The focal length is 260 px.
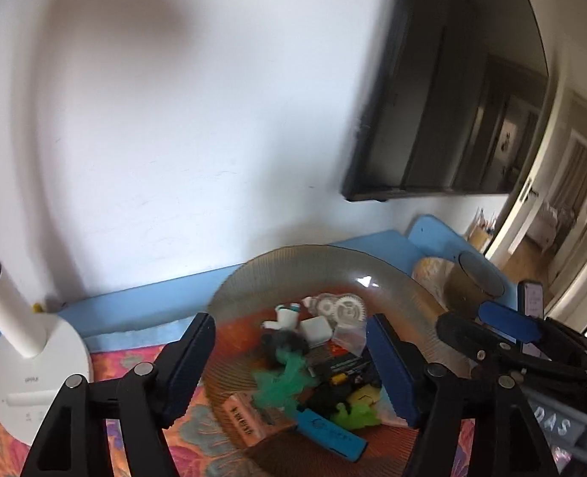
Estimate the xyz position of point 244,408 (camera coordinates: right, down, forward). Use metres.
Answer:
(-0.034, 0.119, 0.153)

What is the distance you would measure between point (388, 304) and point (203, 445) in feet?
0.85

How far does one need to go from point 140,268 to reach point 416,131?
357 millimetres

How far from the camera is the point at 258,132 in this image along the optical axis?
0.870ft

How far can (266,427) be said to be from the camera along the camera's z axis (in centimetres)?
15.0

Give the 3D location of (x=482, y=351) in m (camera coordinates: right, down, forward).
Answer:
(0.097, 0.056, 0.099)

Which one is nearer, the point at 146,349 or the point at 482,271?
the point at 146,349

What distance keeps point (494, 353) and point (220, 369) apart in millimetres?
194

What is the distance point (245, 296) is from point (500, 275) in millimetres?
435

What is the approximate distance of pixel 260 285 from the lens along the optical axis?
10.76 inches

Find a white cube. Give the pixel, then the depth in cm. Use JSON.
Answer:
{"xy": [314, 330], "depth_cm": 26.4}

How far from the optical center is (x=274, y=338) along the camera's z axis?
240 mm

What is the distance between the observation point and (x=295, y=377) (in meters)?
0.22

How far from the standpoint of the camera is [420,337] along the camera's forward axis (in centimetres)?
27.0

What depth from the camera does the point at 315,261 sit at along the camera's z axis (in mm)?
308

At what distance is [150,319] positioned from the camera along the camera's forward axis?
25.3 centimetres

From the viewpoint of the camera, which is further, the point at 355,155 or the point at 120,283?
the point at 120,283

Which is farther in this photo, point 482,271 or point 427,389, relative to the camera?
point 482,271

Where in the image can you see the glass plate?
(248, 275)
